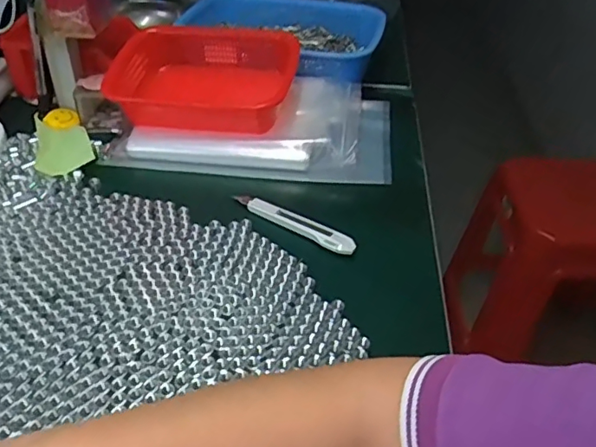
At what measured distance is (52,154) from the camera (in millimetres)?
627

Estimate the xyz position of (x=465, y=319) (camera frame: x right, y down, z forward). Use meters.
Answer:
(0.364, 0.208, 1.216)

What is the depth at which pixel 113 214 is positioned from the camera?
565 millimetres

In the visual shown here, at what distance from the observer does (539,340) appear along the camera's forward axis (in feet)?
4.060

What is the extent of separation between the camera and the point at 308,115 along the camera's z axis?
0.671 m

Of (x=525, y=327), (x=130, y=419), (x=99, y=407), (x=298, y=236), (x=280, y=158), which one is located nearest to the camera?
(x=130, y=419)

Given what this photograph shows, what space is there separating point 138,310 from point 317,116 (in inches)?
12.48

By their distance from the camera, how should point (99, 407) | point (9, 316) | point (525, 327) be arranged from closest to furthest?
1. point (99, 407)
2. point (9, 316)
3. point (525, 327)

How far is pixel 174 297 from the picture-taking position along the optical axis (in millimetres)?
480

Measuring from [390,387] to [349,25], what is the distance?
657 mm

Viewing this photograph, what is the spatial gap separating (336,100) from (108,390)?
42.8 cm

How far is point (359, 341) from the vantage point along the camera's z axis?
44.7 centimetres

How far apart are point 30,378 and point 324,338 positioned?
8.76 inches

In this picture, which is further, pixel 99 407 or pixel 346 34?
pixel 346 34

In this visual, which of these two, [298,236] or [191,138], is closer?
[298,236]

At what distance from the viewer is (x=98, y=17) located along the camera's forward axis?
0.630 m

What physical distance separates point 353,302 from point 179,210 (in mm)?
204

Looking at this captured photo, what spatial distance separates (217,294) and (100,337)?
0.329 feet

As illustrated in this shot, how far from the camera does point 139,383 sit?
0.412 metres

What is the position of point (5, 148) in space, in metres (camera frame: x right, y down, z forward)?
(-0.339, -0.087, 0.649)

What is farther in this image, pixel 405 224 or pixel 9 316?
pixel 405 224

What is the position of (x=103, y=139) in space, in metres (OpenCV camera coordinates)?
(-0.230, -0.099, 0.663)

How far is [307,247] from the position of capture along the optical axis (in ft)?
1.787
